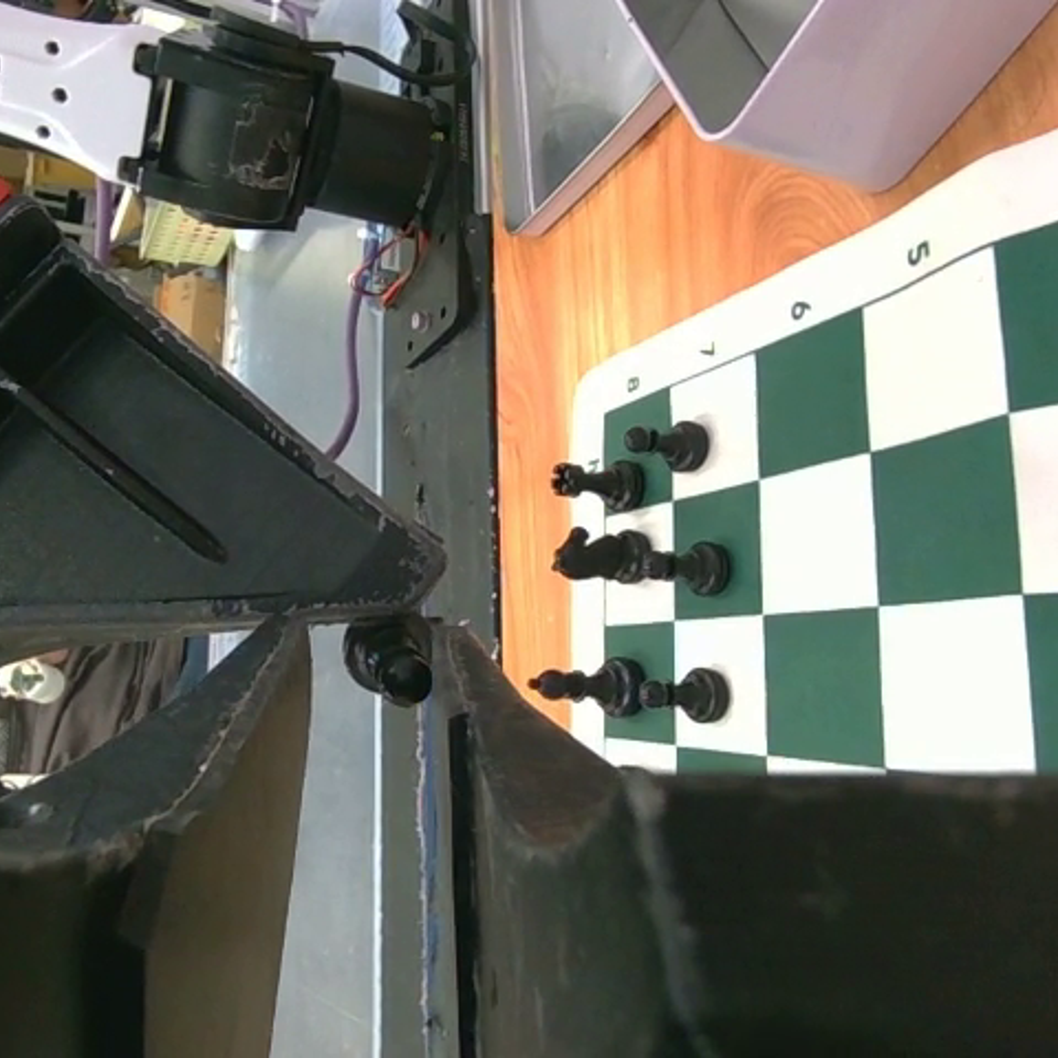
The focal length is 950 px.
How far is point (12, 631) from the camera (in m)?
0.147
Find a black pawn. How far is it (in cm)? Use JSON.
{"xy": [684, 446], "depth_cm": 28.2}
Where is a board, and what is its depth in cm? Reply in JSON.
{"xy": [1015, 490], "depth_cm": 19.2}
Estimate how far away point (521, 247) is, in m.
0.408
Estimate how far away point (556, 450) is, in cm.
36.4
